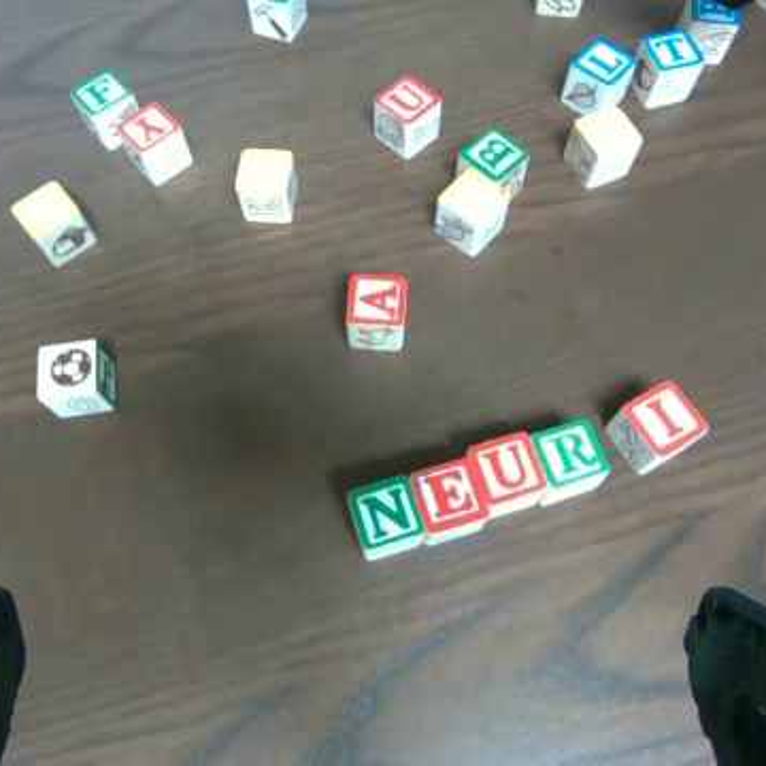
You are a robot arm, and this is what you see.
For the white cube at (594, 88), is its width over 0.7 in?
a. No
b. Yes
b
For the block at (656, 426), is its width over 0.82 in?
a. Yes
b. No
a
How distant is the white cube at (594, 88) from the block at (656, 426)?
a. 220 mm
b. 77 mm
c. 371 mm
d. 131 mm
a
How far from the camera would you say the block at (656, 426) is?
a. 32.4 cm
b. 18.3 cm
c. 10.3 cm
a
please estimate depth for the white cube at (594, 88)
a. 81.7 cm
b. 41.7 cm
b
